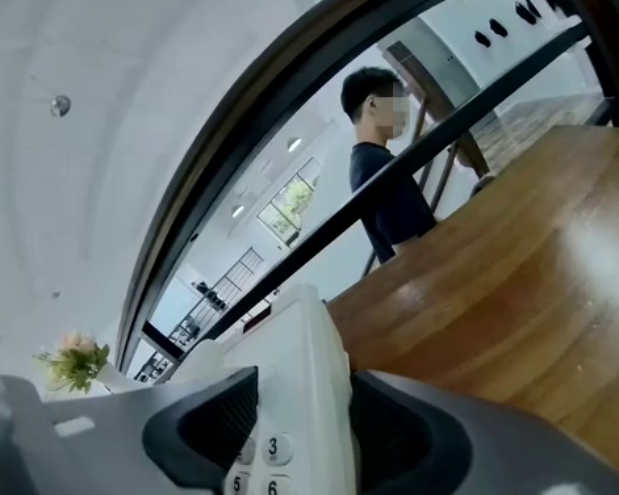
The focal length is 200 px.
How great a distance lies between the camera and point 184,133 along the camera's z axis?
0.280 m

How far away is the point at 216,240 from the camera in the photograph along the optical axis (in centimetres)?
780.7

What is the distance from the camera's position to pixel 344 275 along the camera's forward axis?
2002 millimetres

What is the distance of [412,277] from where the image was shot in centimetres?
20.7

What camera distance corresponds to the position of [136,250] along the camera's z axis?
1.284 feet

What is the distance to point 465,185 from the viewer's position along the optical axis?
1.529 metres

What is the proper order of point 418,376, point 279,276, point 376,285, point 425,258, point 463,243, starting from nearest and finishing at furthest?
1. point 418,376
2. point 463,243
3. point 425,258
4. point 376,285
5. point 279,276

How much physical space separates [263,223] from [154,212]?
769.2 cm

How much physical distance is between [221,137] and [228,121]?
2.6 cm

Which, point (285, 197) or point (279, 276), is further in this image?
point (285, 197)

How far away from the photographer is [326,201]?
187.0 cm

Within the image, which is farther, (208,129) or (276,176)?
(276,176)

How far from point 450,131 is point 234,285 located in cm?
862.6

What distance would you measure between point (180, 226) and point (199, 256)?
8725 mm

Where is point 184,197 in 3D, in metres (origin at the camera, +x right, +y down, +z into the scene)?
(-0.223, -0.096, 0.324)

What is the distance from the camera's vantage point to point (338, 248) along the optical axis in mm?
1978

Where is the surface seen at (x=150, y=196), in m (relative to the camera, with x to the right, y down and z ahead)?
(-0.312, -0.111, 0.330)

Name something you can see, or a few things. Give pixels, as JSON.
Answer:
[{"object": "telephone", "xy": [305, 339]}]
